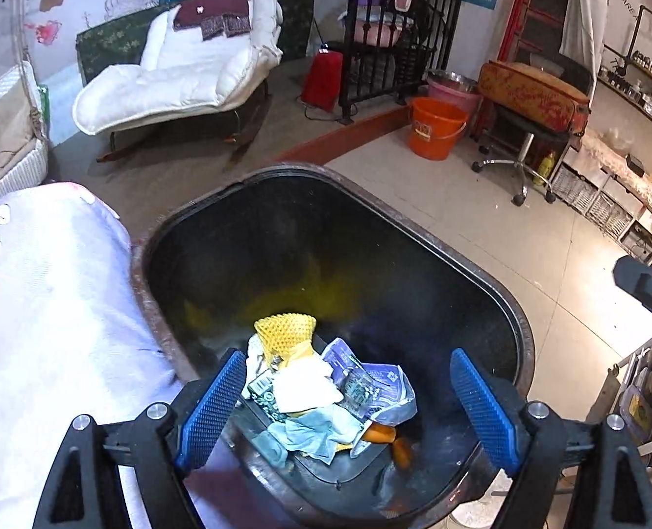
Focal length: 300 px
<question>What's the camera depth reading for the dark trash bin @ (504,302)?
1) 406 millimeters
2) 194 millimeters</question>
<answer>2</answer>
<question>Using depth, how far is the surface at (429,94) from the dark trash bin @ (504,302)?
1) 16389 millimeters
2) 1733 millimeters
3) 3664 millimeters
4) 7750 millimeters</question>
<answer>2</answer>
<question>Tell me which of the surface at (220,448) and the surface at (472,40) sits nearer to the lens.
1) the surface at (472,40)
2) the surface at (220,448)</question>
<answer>2</answer>
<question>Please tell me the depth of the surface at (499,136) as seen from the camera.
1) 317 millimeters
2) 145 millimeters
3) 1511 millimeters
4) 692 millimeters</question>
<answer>3</answer>
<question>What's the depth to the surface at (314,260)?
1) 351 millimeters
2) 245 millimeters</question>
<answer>1</answer>
